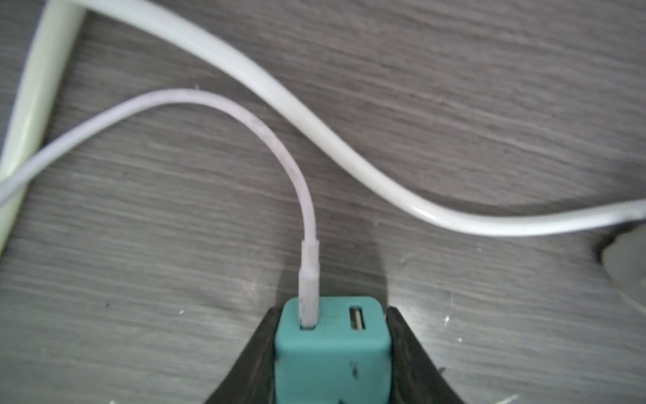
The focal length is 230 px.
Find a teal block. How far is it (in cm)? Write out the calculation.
Pixel: (333, 366)
Endpoints: (275, 350), (390, 350)
Apparent size = 390 − 275 = 115 px
Actual size ≈ 3.6 cm
Depth = focal length × actual size / apparent size = 230 × 3.6 / 115 = 7.2 cm
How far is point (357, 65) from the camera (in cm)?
7.5
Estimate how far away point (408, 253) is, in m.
0.09
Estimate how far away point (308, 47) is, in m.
0.07
